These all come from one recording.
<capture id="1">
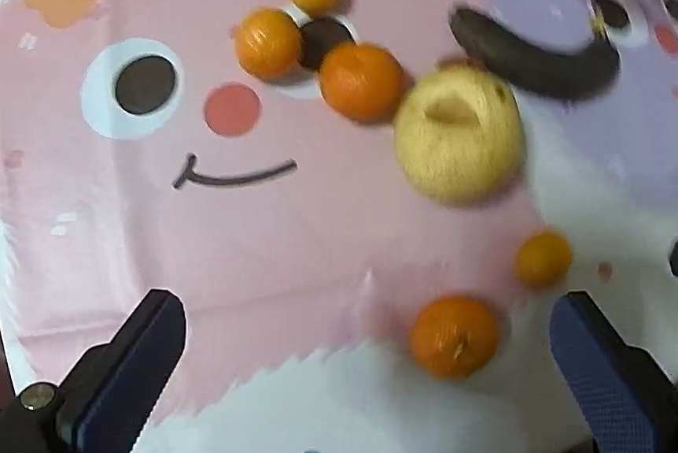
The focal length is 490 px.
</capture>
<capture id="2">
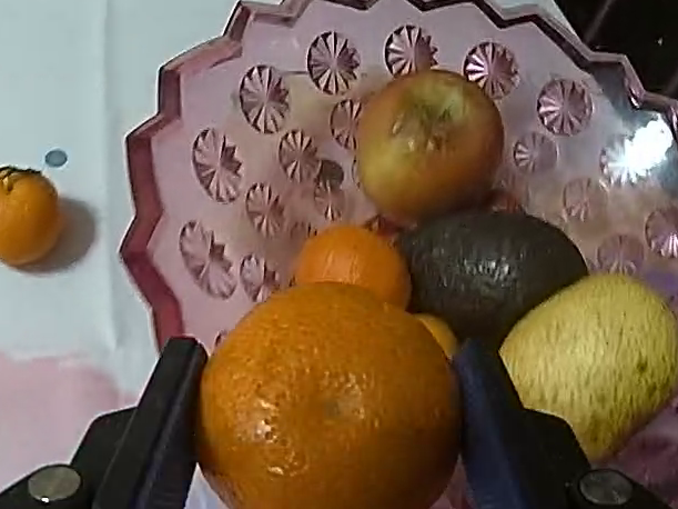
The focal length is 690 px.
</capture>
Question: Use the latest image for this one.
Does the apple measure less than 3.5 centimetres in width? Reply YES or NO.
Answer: NO

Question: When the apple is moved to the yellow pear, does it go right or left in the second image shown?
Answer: right

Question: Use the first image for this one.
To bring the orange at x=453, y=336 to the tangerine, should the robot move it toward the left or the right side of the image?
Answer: left

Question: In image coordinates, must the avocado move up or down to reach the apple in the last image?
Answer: up

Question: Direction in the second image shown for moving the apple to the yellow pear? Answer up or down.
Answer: down

